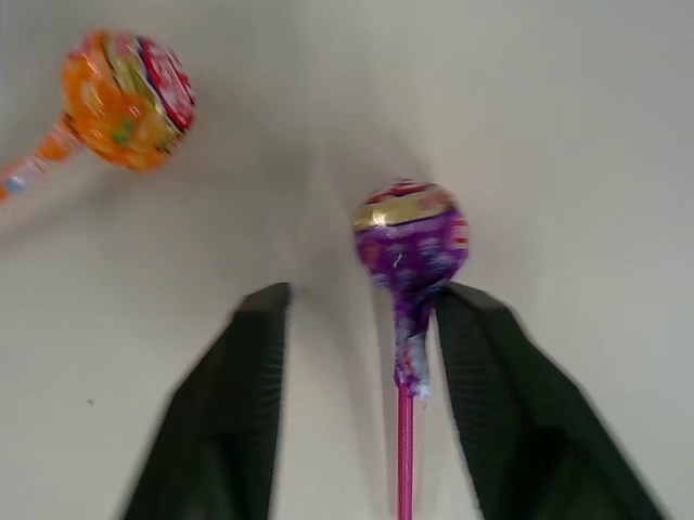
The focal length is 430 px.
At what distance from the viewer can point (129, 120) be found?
0.088 meters

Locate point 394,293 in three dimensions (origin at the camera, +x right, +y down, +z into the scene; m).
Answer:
(0.011, 0.007, 0.091)

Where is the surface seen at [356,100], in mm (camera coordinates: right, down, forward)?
(4, -38, 102)

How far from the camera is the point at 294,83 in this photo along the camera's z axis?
101mm

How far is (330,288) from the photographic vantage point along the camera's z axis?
10.7 centimetres

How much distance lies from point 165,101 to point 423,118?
0.058 m

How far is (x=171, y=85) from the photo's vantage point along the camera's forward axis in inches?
3.57

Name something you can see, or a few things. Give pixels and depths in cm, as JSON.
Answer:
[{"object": "purple lollipop", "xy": [411, 237], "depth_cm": 8.6}]

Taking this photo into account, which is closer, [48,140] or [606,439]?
[606,439]

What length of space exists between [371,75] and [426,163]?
0.025 metres

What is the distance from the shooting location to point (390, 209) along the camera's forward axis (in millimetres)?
88

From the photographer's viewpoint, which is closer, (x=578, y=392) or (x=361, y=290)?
(x=578, y=392)

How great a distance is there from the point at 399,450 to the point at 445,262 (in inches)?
2.19

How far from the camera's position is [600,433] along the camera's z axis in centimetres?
6.3

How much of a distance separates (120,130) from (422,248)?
0.067m

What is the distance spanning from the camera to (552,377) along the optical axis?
6.6 cm

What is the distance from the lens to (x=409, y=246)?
0.283ft

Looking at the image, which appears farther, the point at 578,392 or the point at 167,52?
the point at 167,52
